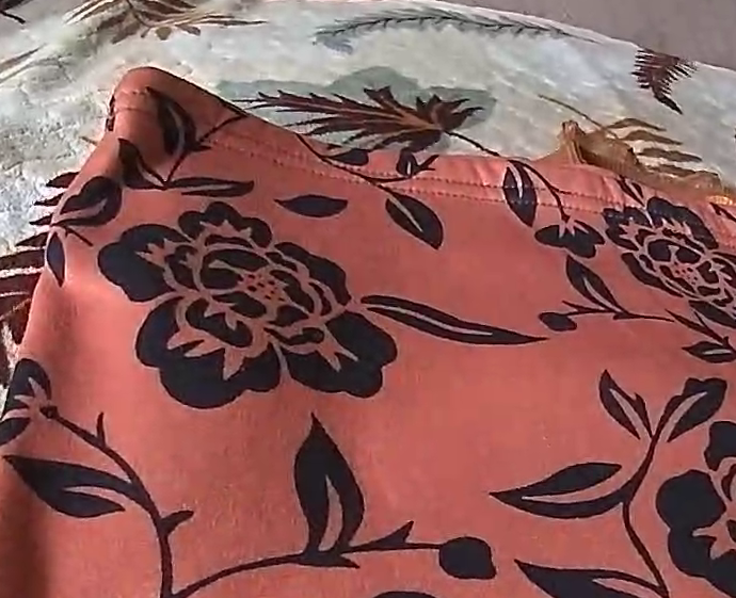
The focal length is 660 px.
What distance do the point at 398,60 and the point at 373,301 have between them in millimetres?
266

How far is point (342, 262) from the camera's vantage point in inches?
7.71

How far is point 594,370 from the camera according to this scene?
171 mm

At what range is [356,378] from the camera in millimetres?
159

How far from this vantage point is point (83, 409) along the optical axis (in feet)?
0.442

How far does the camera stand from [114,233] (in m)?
0.174

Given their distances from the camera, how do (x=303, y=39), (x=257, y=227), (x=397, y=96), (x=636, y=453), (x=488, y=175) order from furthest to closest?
(x=303, y=39) → (x=397, y=96) → (x=488, y=175) → (x=257, y=227) → (x=636, y=453)

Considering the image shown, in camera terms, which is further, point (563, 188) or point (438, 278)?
point (563, 188)

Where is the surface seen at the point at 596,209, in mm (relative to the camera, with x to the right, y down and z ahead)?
(90, -39, 251)

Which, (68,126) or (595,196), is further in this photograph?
(68,126)

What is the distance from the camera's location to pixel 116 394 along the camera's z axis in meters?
0.139

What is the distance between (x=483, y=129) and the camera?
13.36 inches

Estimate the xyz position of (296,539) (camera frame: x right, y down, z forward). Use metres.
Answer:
(-0.014, 0.046, 0.121)

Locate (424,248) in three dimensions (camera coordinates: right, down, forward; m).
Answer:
(0.018, -0.016, 0.212)

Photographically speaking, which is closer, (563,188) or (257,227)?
(257,227)

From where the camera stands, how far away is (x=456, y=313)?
0.612ft

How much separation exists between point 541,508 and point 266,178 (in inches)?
5.50

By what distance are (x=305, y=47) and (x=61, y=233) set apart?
0.912 feet

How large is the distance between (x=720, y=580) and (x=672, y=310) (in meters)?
0.111

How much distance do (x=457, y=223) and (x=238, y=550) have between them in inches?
5.75

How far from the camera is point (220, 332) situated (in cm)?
15.7

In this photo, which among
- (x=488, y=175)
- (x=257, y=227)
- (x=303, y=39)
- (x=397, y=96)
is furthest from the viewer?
(x=303, y=39)

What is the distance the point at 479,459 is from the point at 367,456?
25mm
